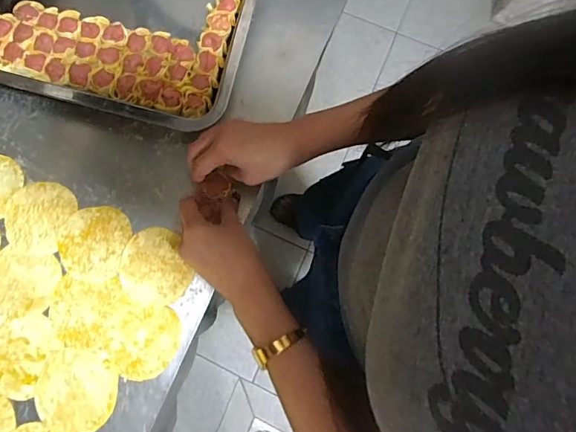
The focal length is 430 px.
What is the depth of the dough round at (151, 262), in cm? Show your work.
Opposite edges: (156, 227), (156, 305)
Actual span ~ 8.7 cm
Span in the image = 305 - 227 = 78 px
Distance from the camera = focal length * actual span / span in the image = 430 * 8.7 / 78 = 48.0 cm
